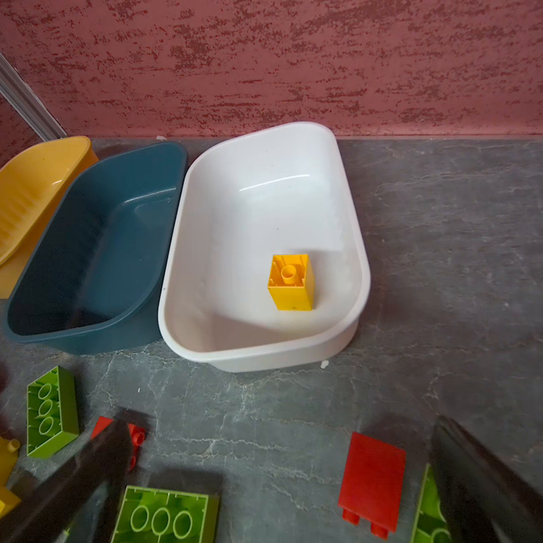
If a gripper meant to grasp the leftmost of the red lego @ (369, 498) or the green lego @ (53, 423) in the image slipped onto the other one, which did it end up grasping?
the red lego
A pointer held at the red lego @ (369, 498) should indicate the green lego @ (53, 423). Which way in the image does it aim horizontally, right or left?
left
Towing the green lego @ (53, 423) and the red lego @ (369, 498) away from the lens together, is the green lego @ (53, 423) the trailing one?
no
